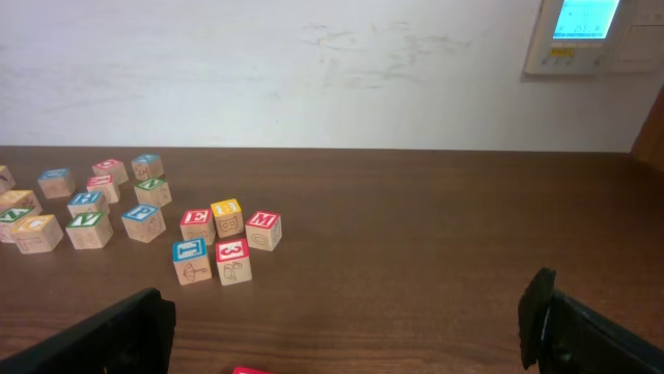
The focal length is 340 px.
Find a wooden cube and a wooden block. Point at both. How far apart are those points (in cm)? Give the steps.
Wooden cube: at (37, 234), depth ≈ 36.1 cm
Wooden block: at (190, 249), depth ≈ 32.9 cm
Difference across the image ≈ 17.9 cm
Depth difference = 36.1 - 32.9 = 3.2 cm
Total distance = √(difference across the image² + depth difference²) = √(17.9² + 3.2²) = 18.2 cm
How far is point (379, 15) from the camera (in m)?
0.520
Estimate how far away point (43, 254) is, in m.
0.369
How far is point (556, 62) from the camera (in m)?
0.546
